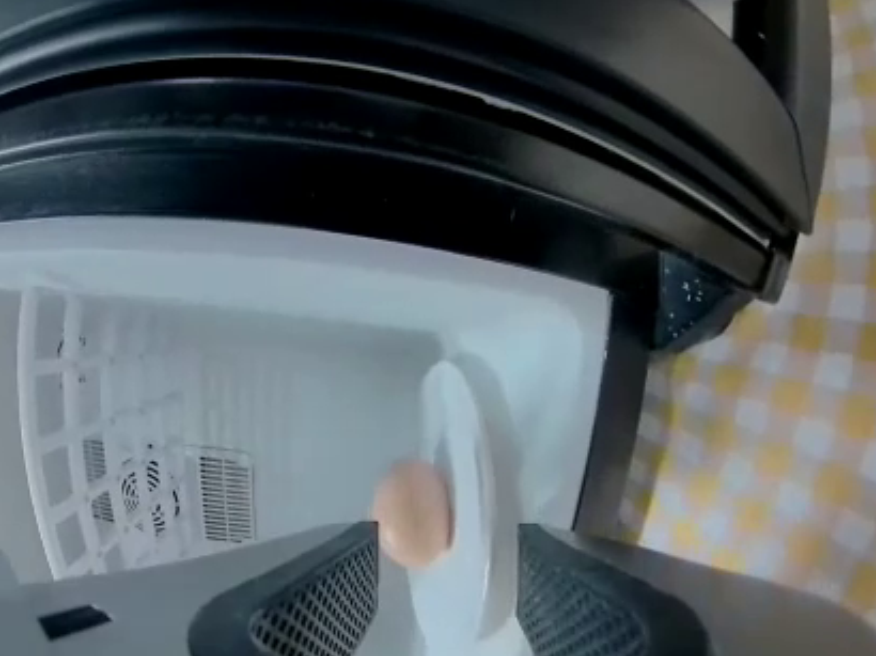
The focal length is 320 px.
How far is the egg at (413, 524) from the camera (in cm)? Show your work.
Real size ~ 5.5 cm
Edges: (413, 460), (413, 567)
Apparent size = 567 - 460 = 107 px
Distance from the camera = focal length * real size / apparent size = 320 * 5.5 / 107 = 16.4 cm
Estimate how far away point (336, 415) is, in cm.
28.0
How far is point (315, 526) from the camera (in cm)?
28.0
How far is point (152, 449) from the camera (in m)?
0.183
